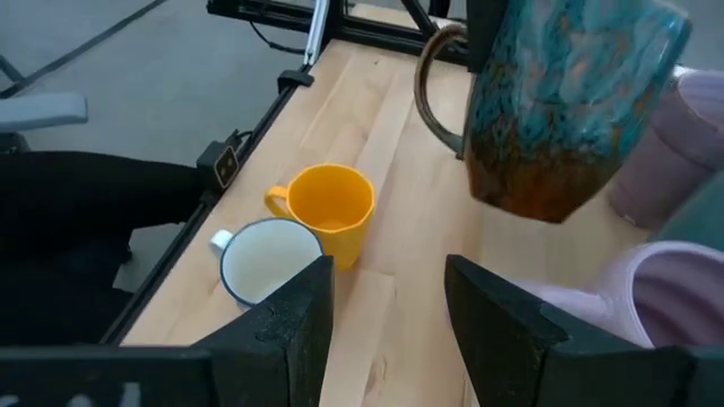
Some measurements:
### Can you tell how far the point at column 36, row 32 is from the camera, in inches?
About 87.1in from the camera.

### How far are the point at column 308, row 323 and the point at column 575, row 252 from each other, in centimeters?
approx 48.7cm

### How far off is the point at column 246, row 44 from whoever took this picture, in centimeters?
About 228.5cm from the camera.

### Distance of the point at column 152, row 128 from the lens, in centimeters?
The camera is 176.5cm from the point at column 152, row 128.

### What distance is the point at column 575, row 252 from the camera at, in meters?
Looks like 0.464m.

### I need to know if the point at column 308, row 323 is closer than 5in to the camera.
yes

